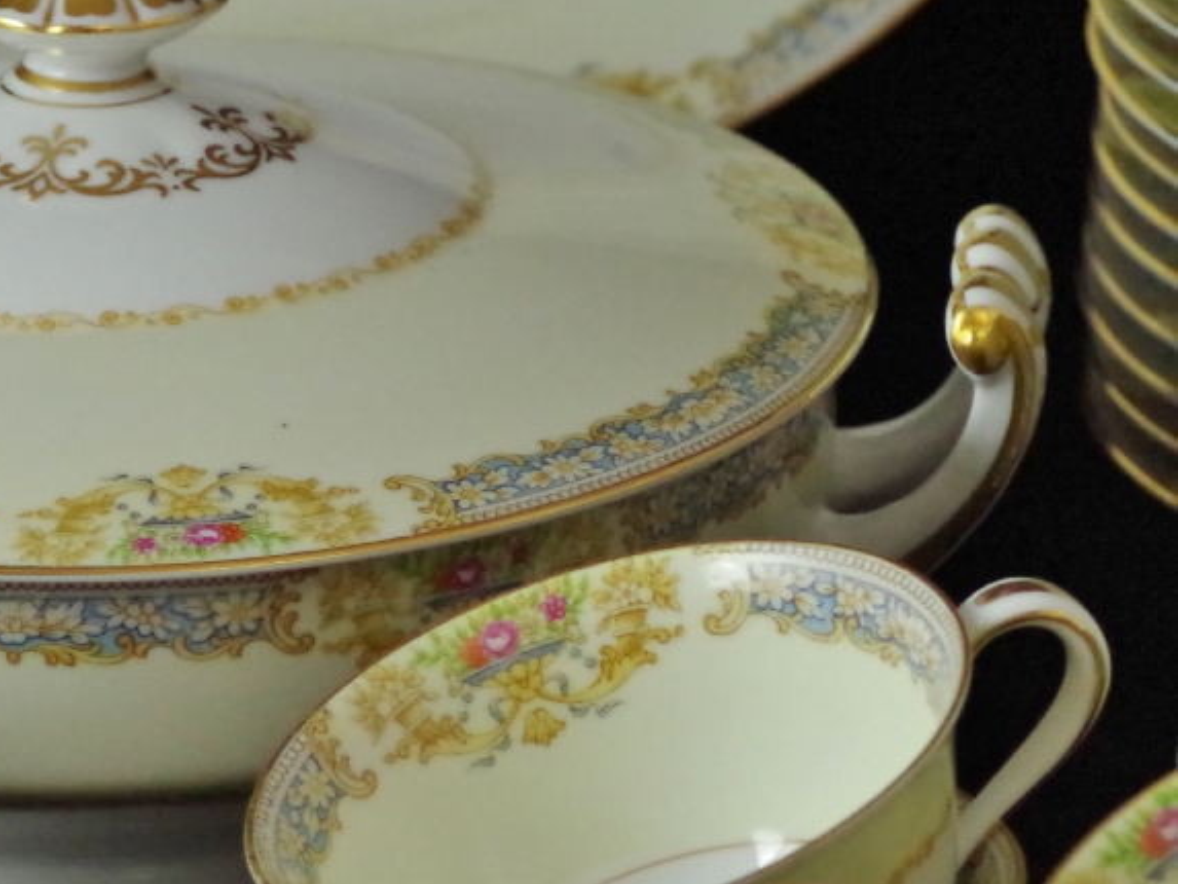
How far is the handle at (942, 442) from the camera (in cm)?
131.0
